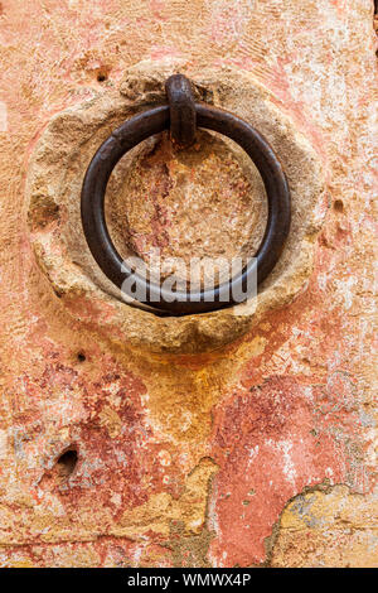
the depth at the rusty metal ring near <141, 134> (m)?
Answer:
The rusty metal ring near <141, 134> sits about 0.626 meters away.
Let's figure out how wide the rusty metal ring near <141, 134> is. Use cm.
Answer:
About 15.2 centimeters.
